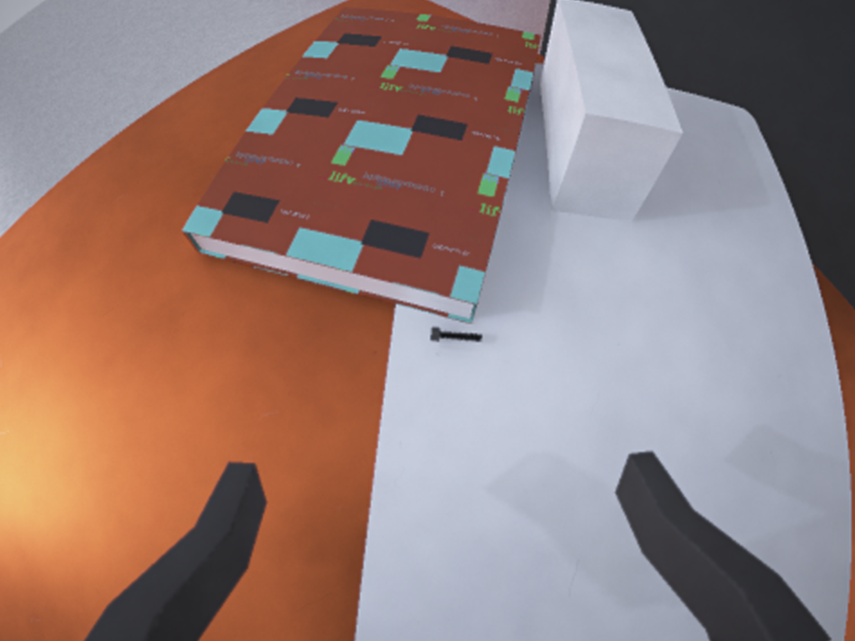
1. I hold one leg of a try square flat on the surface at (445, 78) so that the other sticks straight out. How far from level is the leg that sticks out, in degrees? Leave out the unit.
90
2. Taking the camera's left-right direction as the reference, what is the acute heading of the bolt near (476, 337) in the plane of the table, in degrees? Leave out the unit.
5
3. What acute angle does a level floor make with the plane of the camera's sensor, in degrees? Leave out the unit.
24
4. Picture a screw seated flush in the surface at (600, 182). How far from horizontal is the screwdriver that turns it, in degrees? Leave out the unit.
0
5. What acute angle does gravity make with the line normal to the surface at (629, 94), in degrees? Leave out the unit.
0
